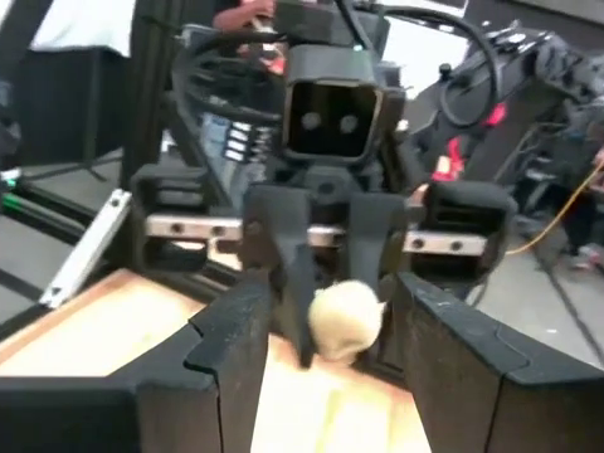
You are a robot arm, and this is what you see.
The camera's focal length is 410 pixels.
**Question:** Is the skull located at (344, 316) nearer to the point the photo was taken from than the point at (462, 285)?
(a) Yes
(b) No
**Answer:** (a)

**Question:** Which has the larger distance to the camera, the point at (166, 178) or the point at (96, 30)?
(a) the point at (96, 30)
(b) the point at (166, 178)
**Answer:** (a)

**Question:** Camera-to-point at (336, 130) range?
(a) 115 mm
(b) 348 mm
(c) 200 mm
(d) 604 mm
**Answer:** (c)

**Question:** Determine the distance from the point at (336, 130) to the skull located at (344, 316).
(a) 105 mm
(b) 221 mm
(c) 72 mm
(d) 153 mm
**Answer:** (a)

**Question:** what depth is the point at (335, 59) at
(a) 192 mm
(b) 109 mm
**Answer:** (a)

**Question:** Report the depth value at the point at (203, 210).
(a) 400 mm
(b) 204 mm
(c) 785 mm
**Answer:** (b)

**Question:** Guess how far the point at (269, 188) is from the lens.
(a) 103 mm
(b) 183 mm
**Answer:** (b)

